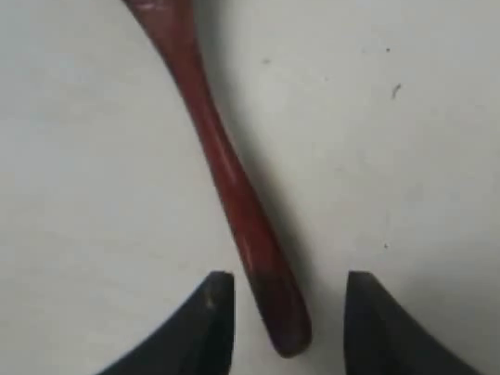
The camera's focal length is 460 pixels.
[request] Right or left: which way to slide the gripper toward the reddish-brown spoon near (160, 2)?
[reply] left
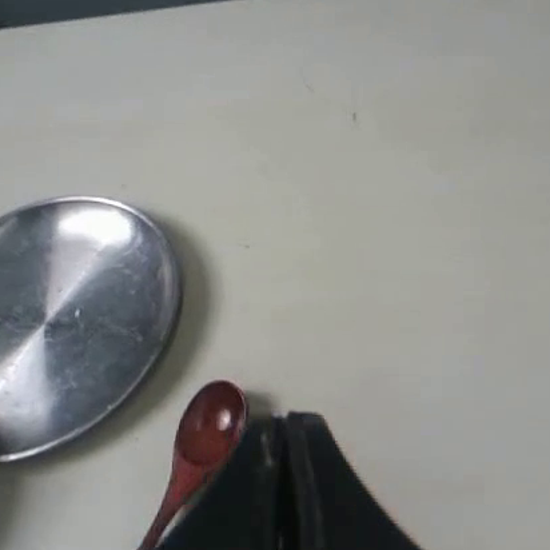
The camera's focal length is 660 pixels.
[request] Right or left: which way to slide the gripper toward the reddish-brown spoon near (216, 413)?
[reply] left
